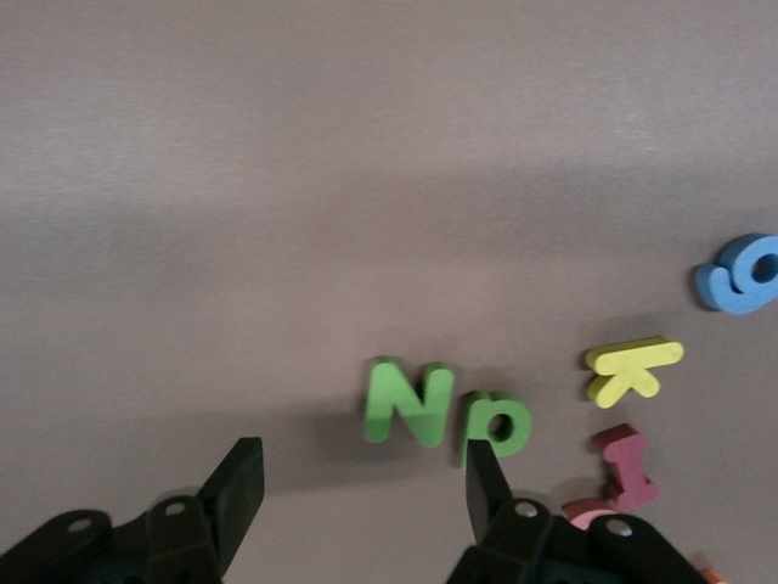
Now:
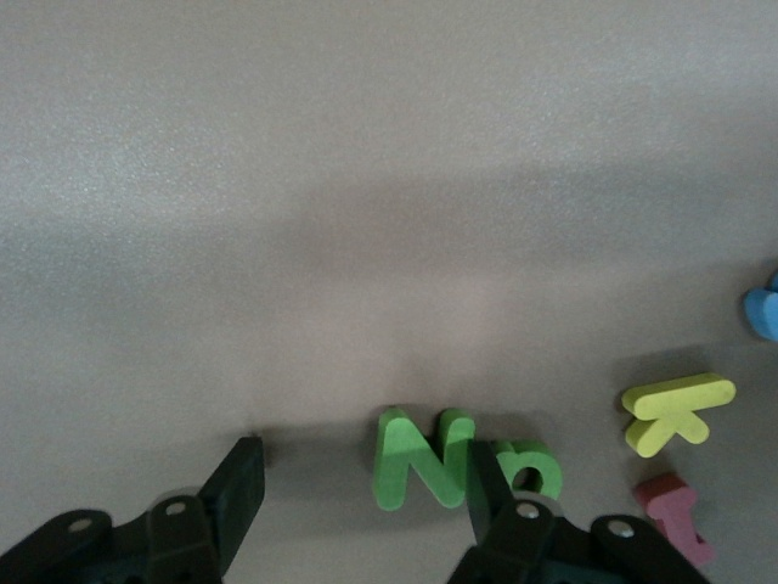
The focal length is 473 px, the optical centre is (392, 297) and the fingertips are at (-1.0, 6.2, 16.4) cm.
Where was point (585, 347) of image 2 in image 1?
[556, 312]
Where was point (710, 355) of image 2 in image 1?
[663, 321]
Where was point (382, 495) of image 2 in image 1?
[368, 429]
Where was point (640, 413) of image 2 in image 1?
[600, 369]
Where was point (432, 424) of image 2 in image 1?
[417, 373]
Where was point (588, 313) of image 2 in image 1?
[562, 284]
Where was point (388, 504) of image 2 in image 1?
[374, 436]
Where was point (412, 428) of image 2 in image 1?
[398, 373]
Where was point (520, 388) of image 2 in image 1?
[498, 346]
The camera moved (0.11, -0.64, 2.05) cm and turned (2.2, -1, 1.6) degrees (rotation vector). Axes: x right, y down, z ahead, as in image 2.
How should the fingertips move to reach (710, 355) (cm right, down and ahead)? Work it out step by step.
Match in image 1: (663, 321)
Lens distortion: small
Corrected for the turn = (663, 321) rotated by (-2.2, 1, -1.6) degrees = (676, 332)
Parallax in x = 676 - 710 = -34 px
Pixels from centre = 676 - 392 = 284 px
Depth = (focal length * move right - pixels from centre * move ahead) / parallax = (473 * 0.11 - 284 * 2.05) / (-34) = (52.03 - 582.2) / (-34) = -530.17 / (-34) = 15.6 cm
Right of the camera = (x - centre x) * depth / focal length = (710 - 392) * 15.6 / 473 = 10.5 cm
Down from the camera = (y - centre y) * depth / focal length = (355 - 297) * 15.6 / 473 = 1.9 cm
Offset = (right, down, depth) - fingertips = (10.5, 1.9, 15.6) - (-1.0, 6.2, 16.4) = (11.5, -4.3, -0.8) cm
Would closing now pinch that exact spot? no
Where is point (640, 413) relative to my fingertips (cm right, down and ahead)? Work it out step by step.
Match in image 1: (600, 369)
Lens distortion: small
Corrected for the turn = (600, 369) rotated by (-2.2, 1, -1.6) degrees = (614, 382)
Parallax in y = 382 - 413 = -31 px
Pixels from centre = 382 - 297 = 85 px
Depth = (focal length * move down - pixels from centre * move ahead) / parallax = (473 * (-0.64) - 85 * 2.05) / (-31) = (-302.72 - 174.25) / (-31) = -476.97 / (-31) = 15.4 cm
Right of the camera = (x - centre x) * depth / focal length = (640 - 392) * 15.4 / 473 = 8.1 cm
Down from the camera = (y - centre y) * depth / focal length = (413 - 297) * 15.4 / 473 = 3.8 cm
Offset = (right, down, depth) - fingertips = (8.1, 3.8, 15.4) - (-1.0, 6.2, 16.4) = (9.1, -2.4, -1.0) cm
Would closing now pinch that exact spot? no
